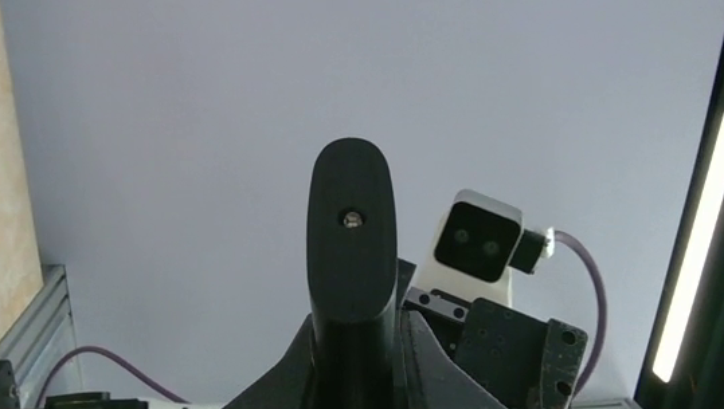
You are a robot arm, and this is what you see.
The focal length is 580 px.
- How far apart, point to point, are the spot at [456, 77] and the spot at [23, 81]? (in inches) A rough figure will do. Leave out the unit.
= 21
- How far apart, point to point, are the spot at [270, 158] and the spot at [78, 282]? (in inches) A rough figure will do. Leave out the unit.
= 13
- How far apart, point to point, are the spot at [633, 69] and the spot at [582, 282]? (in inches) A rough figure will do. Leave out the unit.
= 13
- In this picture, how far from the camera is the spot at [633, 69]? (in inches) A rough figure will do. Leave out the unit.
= 33
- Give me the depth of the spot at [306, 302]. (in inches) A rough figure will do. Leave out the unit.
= 34
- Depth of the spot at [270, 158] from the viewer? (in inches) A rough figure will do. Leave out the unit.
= 31
